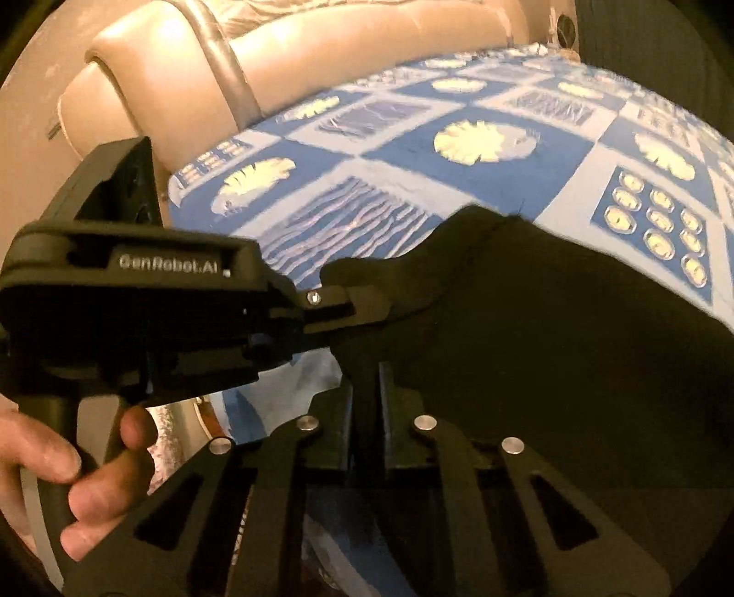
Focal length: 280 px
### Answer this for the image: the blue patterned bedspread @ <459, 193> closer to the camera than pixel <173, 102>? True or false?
true

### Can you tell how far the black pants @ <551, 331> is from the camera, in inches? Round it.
approximately 5 in

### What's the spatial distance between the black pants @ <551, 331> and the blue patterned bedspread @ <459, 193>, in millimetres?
approximately 159 mm

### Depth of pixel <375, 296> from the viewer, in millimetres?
approximately 133 mm

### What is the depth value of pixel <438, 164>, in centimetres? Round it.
approximately 27 cm

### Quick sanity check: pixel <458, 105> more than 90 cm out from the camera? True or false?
false

